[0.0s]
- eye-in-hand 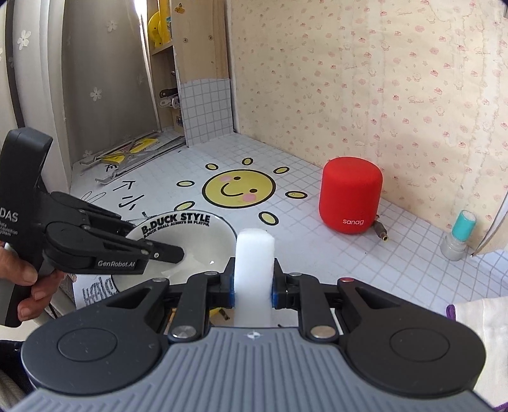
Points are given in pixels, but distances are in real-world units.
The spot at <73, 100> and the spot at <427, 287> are 0.812 meters apart.
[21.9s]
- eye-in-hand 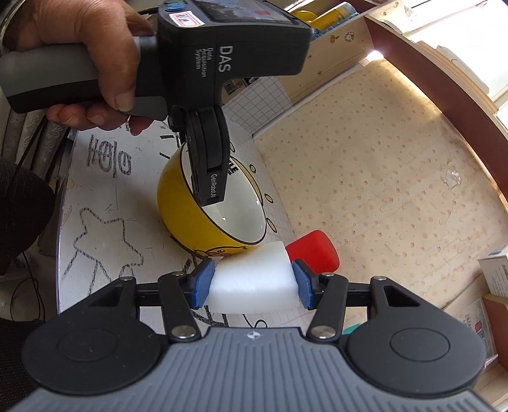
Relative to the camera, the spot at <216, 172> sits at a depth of 0.147 meters.
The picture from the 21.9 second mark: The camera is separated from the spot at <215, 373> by 0.042 meters.
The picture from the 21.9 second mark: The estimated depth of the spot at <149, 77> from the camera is 0.115 meters.
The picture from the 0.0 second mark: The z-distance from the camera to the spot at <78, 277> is 0.237 meters.
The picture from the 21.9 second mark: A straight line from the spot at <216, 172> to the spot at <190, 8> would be 0.102 meters long.
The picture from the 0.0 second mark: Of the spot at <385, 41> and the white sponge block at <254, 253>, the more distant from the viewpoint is the spot at <385, 41>.
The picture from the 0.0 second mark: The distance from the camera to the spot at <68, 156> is 0.437 meters.
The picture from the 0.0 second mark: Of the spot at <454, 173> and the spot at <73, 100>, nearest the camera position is the spot at <454, 173>.
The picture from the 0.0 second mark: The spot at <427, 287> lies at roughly 0.205 meters from the camera.
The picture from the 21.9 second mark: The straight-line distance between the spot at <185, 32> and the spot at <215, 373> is 0.119 meters.
